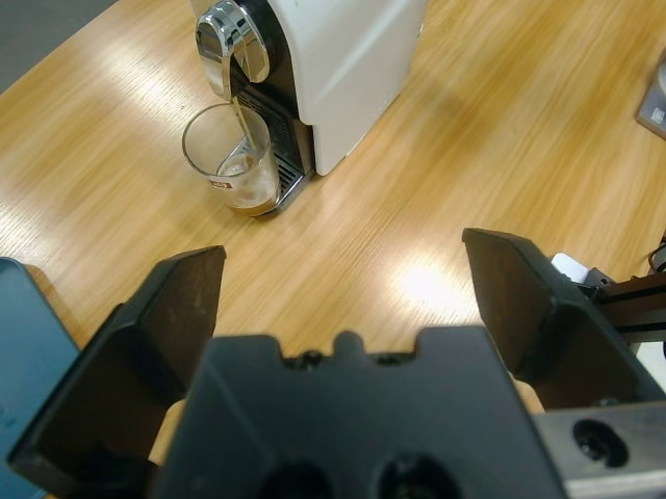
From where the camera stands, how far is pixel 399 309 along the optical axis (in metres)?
0.339

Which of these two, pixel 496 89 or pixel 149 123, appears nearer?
pixel 149 123

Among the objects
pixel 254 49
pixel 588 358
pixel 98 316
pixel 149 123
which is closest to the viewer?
pixel 588 358

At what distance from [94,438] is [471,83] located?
0.516 meters

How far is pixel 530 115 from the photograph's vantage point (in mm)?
412

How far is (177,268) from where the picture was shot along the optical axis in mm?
92

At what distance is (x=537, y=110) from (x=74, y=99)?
0.608 m

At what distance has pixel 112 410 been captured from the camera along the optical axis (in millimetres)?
69

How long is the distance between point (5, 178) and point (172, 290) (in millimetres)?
456

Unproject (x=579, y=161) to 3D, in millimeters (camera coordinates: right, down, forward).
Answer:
(310, -140, 398)

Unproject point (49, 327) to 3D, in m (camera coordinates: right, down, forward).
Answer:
(-0.301, 0.060, 0.314)

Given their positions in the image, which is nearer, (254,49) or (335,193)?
(254,49)

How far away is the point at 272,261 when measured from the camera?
1.133ft

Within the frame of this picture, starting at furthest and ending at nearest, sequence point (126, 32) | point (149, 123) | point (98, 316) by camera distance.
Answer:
1. point (126, 32)
2. point (149, 123)
3. point (98, 316)

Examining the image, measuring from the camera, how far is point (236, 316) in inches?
12.92

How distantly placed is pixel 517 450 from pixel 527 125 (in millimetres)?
481

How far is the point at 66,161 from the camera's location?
36.3cm

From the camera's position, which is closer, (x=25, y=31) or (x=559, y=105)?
(x=559, y=105)

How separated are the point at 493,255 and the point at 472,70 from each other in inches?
17.52

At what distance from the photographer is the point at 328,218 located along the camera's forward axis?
0.362 metres

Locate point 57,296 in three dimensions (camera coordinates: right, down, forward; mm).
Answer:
(-301, 29, 324)

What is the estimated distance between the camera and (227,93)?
0.229 m

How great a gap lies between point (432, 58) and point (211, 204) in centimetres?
36.1
